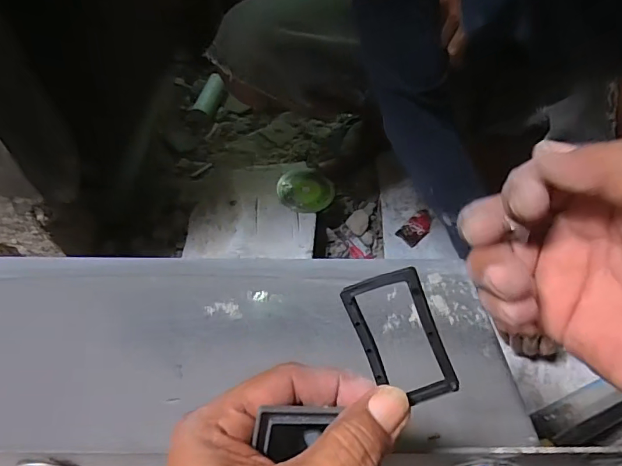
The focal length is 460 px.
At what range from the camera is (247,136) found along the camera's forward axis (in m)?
1.050

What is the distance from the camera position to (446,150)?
600mm

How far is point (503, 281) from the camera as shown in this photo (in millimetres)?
204

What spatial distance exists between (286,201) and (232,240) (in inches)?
4.81

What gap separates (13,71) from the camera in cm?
58.7

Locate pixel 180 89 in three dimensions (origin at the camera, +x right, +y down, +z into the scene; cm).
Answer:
(-32.6, -36.0, 114.7)

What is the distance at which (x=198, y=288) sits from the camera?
40.2 cm

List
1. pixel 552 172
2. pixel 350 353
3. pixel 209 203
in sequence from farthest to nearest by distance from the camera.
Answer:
pixel 209 203, pixel 350 353, pixel 552 172

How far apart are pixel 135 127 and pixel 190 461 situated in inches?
36.36

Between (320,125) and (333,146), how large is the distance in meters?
0.092

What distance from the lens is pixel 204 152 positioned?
101.3 cm

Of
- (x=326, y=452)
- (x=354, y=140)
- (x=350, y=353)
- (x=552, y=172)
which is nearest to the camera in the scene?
(x=326, y=452)

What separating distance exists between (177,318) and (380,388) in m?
0.226

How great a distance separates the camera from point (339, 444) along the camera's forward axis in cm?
18.2

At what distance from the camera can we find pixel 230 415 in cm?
19.4

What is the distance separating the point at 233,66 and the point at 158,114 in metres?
0.528

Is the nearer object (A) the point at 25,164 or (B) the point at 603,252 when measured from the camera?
(B) the point at 603,252

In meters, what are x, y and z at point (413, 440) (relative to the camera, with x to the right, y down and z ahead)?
(0.071, 0.144, 0.318)

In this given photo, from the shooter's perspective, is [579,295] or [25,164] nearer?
[579,295]

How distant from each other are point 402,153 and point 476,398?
37.1cm

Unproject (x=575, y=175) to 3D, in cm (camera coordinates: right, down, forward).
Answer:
(11.3, -2.4, 19.5)

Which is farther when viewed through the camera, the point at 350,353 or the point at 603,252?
the point at 350,353

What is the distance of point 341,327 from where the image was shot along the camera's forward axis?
0.378m
